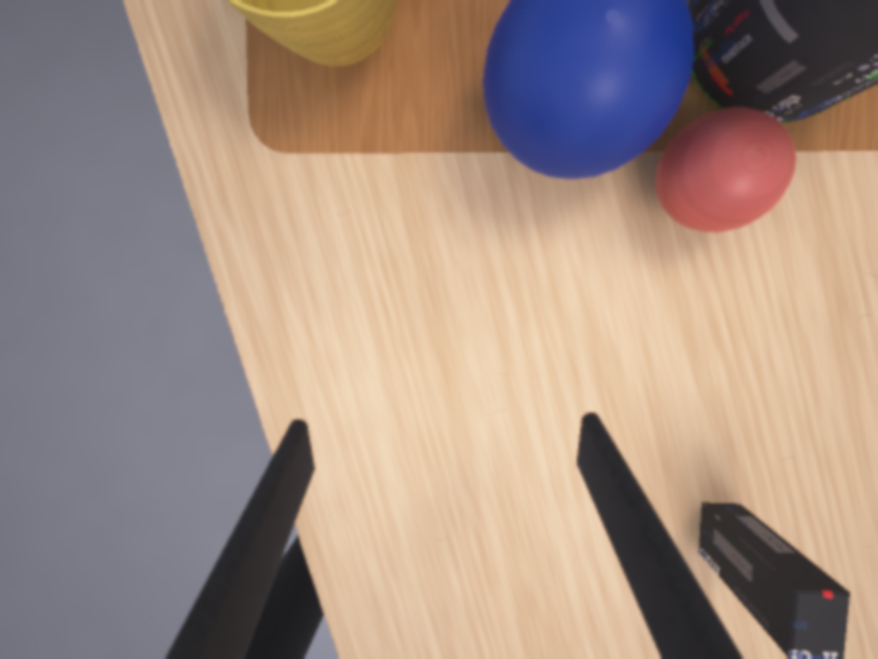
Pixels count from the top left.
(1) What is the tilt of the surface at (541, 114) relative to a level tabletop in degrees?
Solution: 50 degrees.
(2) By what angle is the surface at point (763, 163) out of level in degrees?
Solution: 9 degrees.
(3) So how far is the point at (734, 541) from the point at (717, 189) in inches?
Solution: 5.2 in.
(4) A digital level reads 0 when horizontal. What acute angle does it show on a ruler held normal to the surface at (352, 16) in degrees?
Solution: 7 degrees.
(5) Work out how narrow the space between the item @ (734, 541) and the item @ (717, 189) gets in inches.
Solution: 4.5 in.
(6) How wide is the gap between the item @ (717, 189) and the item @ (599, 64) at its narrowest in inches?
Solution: 0.3 in.
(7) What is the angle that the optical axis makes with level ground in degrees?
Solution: 83 degrees.
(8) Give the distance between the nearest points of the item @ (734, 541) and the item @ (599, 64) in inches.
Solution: 5.7 in.
